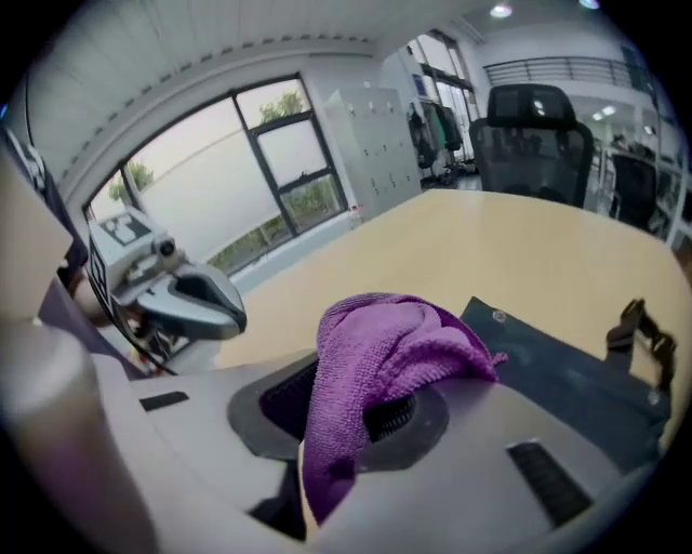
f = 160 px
Q: How far off is pixel [247, 224] from whoever took this picture?
(A) 192.6cm
(B) 492.7cm
(C) 120.4cm
(D) 308.0cm
A: (A)
Q: How far off is pixel [231, 235] from whoever took this picture?
(A) 58.5cm
(B) 187.2cm
(C) 104.7cm
A: (B)
Q: How far off is pixel [319, 254] from whoever took this picture?
(A) 53.0cm
(B) 116.2cm
A: (A)
Q: How far off is pixel [308, 325] from whoever took this picture?
(A) 104.6cm
(B) 29.5cm
(C) 68.6cm
(D) 45.0cm
A: (B)
Q: How far off is pixel [351, 335] from whoever took this picture?
(A) 8.2cm
(B) 14.5cm
A: (A)
Q: How far off is pixel [464, 315] from whoever took this picture?
(A) 5.1cm
(B) 18.4cm
(C) 9.7cm
A: (B)
